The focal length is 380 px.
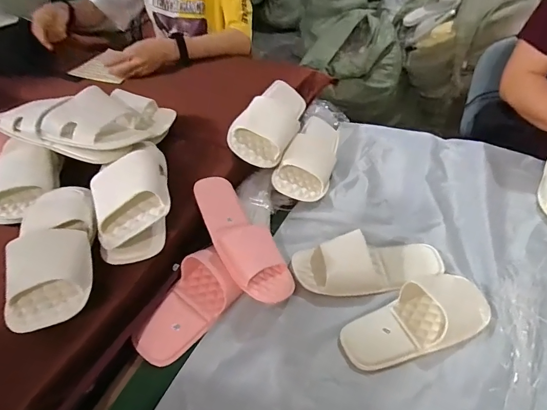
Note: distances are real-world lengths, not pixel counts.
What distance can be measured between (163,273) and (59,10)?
76.7 cm

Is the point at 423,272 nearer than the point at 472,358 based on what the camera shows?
No

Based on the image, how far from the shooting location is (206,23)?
1174 mm

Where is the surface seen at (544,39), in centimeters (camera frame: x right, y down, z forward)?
(58.0, -34.7, 86.3)

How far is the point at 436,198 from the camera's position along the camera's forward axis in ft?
2.395

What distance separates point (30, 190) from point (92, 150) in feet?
0.384

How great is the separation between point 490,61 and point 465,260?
79.3 centimetres

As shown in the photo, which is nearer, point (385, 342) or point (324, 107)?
point (385, 342)

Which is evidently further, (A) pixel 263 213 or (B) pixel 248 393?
(A) pixel 263 213

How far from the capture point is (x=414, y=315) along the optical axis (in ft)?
1.777

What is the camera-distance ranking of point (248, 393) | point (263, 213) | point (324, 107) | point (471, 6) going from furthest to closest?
point (471, 6) → point (324, 107) → point (263, 213) → point (248, 393)

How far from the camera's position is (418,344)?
511 mm

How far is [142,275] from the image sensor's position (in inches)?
20.30

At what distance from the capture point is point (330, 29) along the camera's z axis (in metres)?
1.995

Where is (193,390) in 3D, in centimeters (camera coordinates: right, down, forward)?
(-10.6, 24.5, 47.4)

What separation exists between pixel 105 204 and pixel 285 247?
0.293m

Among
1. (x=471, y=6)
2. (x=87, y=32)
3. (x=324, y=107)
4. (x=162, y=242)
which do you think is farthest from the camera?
(x=471, y=6)

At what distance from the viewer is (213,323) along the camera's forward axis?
54.1 centimetres

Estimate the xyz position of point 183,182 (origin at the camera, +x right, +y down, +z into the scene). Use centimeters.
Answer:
(-15.5, -3.6, 66.7)

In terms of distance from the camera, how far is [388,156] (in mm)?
831

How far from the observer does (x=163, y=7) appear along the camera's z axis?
117.9 centimetres

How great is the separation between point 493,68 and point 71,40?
1.147 meters

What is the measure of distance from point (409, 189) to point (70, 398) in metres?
0.651
